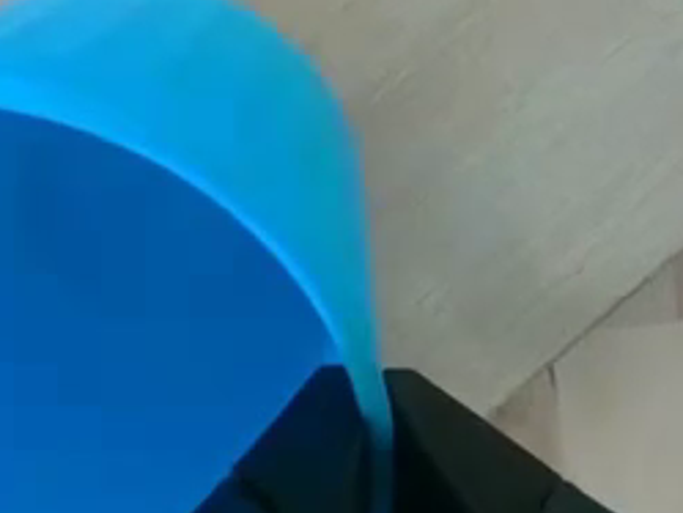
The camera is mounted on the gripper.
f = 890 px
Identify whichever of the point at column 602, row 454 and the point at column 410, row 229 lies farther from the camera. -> The point at column 602, row 454.
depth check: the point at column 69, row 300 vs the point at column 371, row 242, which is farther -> The point at column 371, row 242.
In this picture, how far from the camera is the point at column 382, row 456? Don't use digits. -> Nine centimetres.
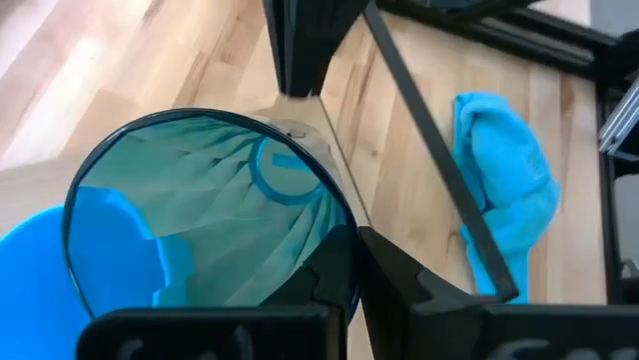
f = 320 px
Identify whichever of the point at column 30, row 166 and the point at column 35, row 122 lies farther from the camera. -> The point at column 35, row 122.
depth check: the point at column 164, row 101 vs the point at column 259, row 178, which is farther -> The point at column 164, row 101.
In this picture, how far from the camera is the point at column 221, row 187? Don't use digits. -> Thirteen centimetres.
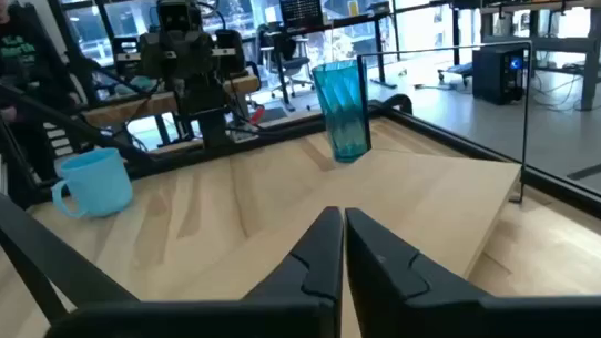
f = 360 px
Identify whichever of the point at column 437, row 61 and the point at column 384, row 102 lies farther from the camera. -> The point at column 437, row 61.
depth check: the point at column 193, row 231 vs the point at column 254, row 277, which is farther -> The point at column 193, row 231.
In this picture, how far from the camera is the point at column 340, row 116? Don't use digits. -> Fifty-eight centimetres.
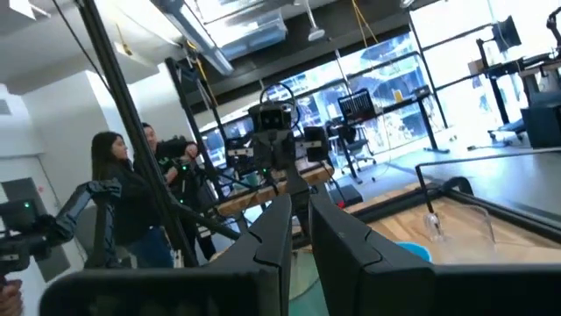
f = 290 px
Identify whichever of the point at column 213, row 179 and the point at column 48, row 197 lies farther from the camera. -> The point at column 48, row 197.
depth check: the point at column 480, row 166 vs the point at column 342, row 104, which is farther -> The point at column 342, row 104.
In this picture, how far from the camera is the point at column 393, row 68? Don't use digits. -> Four hundred seventeen centimetres.
